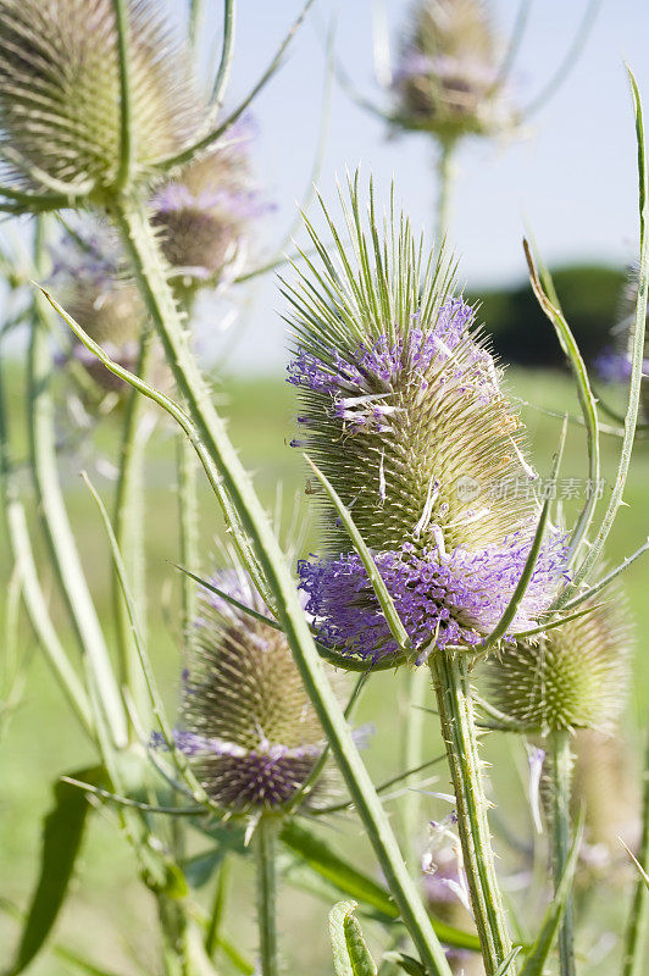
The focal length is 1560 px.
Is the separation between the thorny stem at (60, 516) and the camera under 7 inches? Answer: No.
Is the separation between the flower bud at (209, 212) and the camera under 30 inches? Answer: Yes.
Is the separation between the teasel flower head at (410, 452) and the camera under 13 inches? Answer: Yes.
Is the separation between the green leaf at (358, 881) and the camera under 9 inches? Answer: No.
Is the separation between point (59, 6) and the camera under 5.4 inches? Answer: No.
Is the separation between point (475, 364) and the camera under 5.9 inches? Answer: No.
